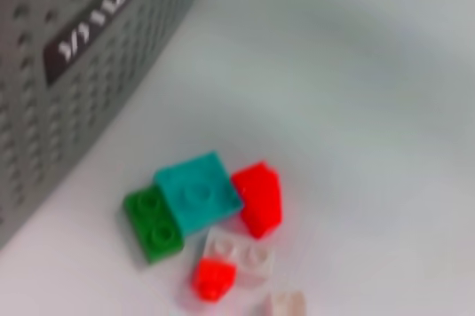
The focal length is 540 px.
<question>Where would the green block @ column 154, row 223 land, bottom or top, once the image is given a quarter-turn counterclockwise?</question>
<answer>Bottom.</answer>
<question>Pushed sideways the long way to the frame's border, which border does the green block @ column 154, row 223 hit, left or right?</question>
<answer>Right.</answer>
